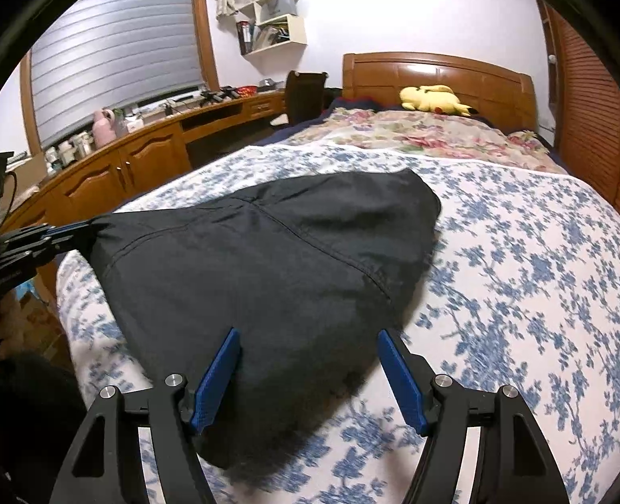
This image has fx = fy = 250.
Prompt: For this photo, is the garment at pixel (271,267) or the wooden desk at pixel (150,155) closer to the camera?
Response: The garment.

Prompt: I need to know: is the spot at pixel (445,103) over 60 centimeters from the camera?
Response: Yes.

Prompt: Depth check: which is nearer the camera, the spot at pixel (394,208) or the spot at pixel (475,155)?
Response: The spot at pixel (394,208).

